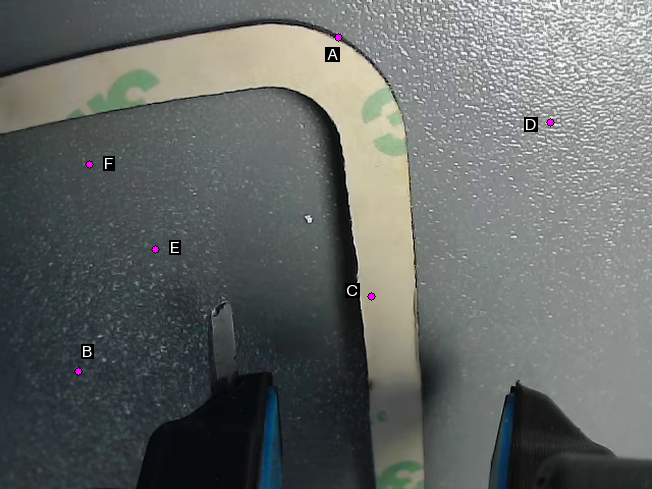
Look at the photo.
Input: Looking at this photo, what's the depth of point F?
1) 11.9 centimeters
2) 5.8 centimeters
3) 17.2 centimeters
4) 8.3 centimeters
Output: 1
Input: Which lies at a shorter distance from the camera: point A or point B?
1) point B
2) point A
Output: 2
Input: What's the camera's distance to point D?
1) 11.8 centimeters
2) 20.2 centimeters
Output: 1
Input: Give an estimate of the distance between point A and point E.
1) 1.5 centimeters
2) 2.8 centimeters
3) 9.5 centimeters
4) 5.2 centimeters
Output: 4
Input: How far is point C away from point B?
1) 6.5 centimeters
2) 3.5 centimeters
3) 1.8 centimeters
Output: 1
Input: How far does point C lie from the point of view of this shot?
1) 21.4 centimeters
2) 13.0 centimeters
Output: 2
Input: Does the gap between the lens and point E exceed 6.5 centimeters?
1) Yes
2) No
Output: 1
